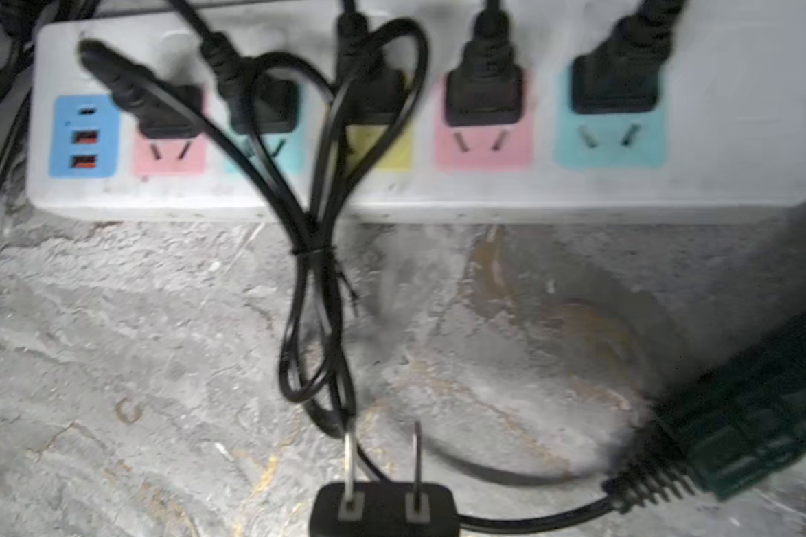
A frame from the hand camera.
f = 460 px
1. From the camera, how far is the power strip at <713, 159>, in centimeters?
roughly 15.0 cm
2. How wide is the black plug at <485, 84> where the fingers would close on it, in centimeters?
roughly 2.0 cm
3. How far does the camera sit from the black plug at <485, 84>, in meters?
roughly 0.147 m
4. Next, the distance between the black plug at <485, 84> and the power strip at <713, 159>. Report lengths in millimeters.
roughly 78 mm
